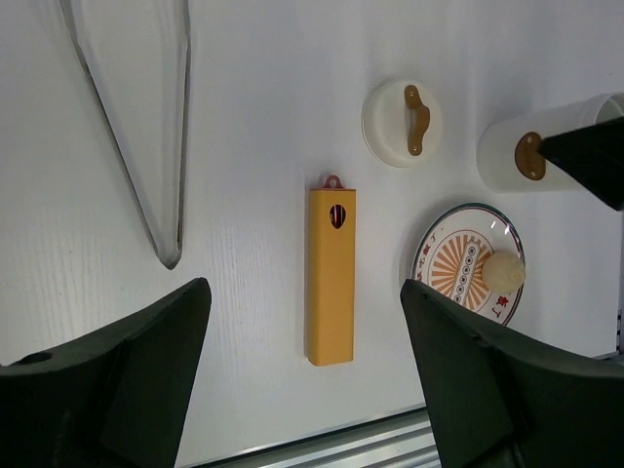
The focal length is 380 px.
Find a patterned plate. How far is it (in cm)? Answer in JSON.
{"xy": [455, 248], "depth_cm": 51.9}
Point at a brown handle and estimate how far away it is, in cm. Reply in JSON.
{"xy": [421, 119], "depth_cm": 44.5}
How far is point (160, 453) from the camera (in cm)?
9.9
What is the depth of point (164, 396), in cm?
10.1
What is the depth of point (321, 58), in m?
0.430
